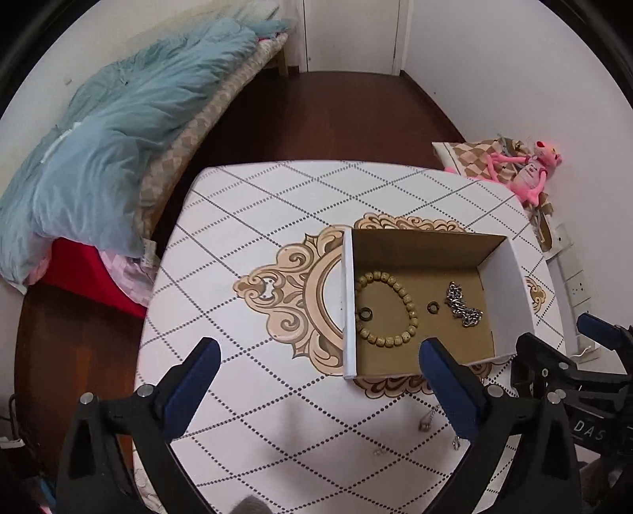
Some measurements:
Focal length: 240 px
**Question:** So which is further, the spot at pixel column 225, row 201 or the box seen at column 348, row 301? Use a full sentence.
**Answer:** Seen from the camera, of the spot at pixel column 225, row 201 and the box seen at column 348, row 301 the further one is the spot at pixel column 225, row 201.

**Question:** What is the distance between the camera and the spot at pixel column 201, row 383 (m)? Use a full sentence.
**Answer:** The spot at pixel column 201, row 383 is at a depth of 0.085 meters.

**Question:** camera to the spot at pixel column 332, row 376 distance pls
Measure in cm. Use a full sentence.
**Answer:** Looking through the camera, the spot at pixel column 332, row 376 is about 21.0 centimeters away.

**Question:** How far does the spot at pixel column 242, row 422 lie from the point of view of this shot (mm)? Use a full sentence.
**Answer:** The spot at pixel column 242, row 422 is at a depth of 188 millimeters.

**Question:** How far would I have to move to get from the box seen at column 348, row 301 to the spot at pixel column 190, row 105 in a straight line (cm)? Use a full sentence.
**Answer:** The box seen at column 348, row 301 and the spot at pixel column 190, row 105 sit about 57.7 centimeters from each other.

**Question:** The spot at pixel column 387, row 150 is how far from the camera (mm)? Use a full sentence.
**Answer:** The distance from the camera to the spot at pixel column 387, row 150 is 1051 millimeters.

